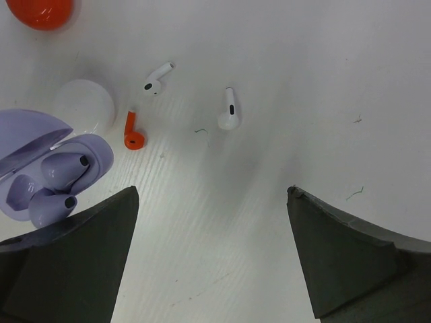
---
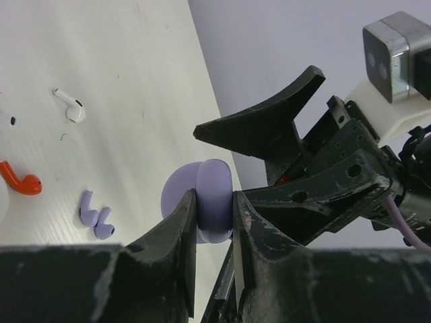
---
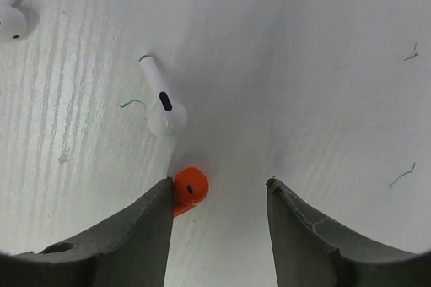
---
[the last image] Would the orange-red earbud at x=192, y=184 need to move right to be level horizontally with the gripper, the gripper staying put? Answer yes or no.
yes
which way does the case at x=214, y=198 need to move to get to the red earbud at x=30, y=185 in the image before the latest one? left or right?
left
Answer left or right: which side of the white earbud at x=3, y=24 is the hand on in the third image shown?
right
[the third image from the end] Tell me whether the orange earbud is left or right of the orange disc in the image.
right
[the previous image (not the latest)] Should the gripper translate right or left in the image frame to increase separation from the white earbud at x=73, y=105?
right
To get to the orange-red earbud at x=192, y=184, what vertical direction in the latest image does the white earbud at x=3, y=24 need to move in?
down
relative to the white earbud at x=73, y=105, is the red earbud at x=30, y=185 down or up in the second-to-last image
down
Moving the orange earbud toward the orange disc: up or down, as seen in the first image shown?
up
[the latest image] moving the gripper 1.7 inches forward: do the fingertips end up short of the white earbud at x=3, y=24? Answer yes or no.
no
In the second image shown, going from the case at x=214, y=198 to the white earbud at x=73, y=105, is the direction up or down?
up
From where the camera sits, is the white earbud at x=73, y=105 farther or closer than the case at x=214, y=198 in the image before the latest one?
farther
